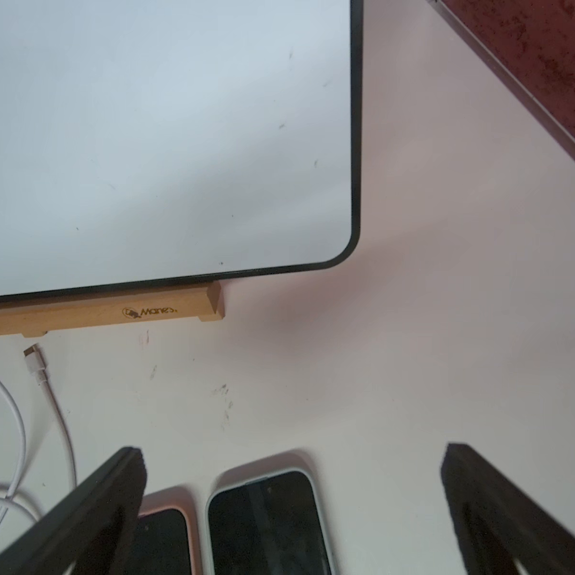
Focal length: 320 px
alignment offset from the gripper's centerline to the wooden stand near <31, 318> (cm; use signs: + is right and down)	-17.8, 3.0
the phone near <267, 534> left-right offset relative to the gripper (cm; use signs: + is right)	-1.5
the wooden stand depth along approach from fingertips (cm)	12.3
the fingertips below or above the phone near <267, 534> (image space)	above
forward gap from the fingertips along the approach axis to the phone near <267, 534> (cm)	5.3
